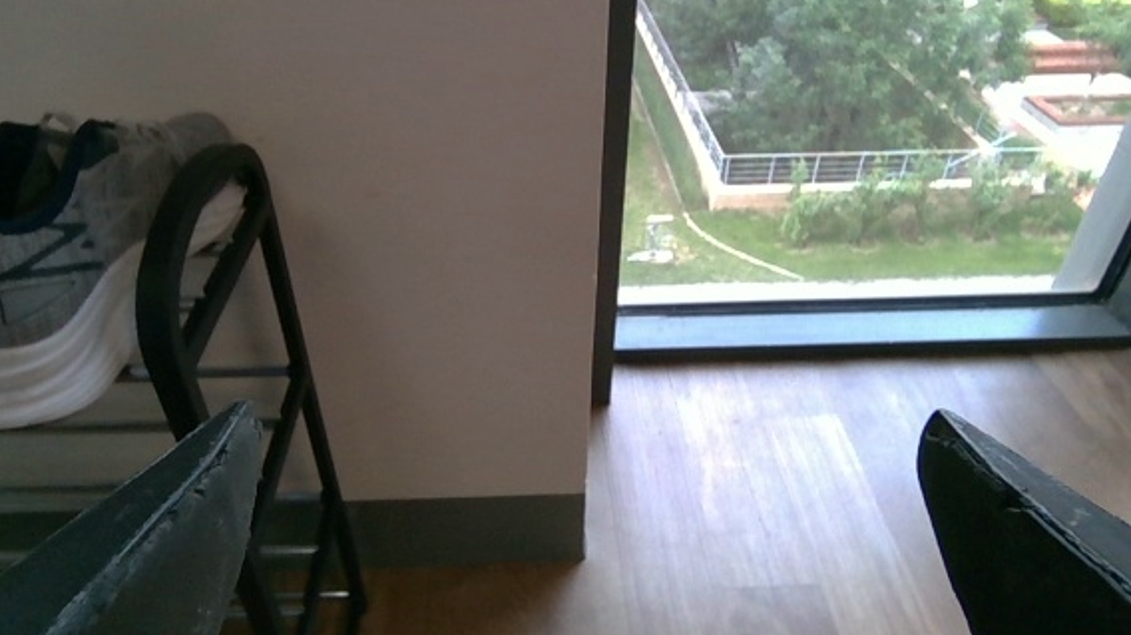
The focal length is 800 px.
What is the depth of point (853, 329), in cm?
117.1
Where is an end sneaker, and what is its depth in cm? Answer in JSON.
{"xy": [22, 257], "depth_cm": 35.8}
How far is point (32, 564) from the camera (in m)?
0.070
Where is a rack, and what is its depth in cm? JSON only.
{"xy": [275, 622], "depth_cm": 52.3}
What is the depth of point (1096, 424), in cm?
103.6
